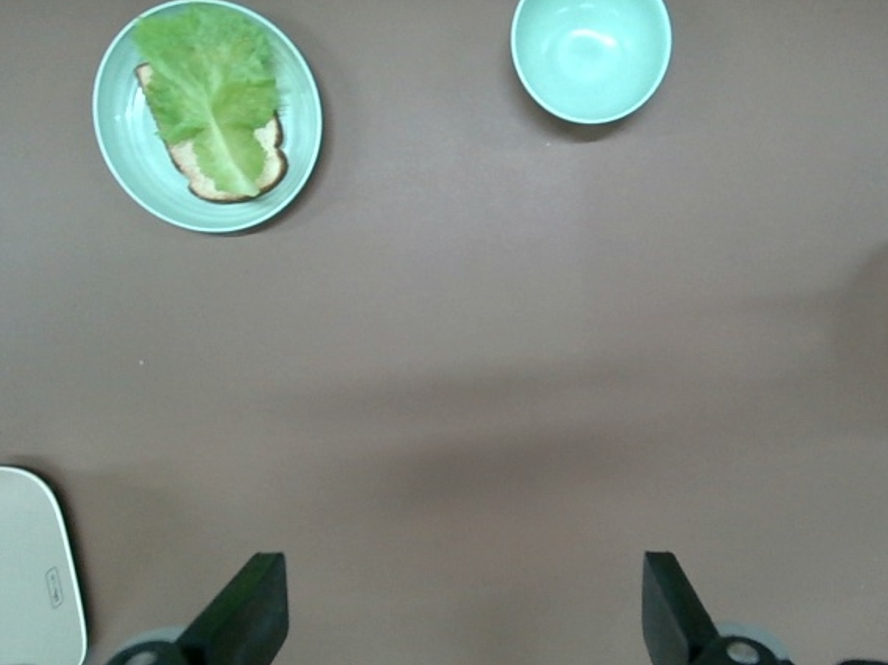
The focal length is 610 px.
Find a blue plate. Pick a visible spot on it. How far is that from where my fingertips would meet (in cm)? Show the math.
Where the fingertips would meet: pixel (466, 566), depth ≈ 16.4 cm
Blue plate: pixel (136, 158), depth ≈ 54.6 cm
Ahead = object depth - fingertip depth = 54.6 - 16.4 = 38.2 cm
Right of the fingertips ≈ -32.5 cm
Down from the fingertips ≈ -22.5 cm
Distance = √(ahead² + right² + down²) = √(38.2² + (-32.5)² + (-22.5)²) = 55.0 cm
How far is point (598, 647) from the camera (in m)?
0.64
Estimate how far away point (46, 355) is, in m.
0.58
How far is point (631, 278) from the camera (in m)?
0.59
